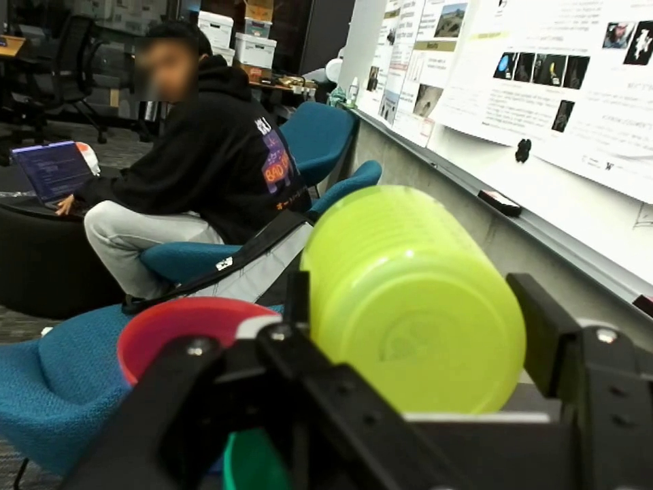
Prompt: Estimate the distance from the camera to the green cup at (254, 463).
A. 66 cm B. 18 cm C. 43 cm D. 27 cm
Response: B.

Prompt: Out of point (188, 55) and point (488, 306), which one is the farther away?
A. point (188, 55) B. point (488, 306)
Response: A.

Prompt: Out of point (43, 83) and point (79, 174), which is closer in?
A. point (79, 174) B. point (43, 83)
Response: A.

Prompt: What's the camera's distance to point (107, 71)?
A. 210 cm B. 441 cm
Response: B.

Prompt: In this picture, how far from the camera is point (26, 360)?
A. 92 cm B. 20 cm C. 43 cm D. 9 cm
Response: A.

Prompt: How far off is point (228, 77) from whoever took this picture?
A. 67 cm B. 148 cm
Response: B.

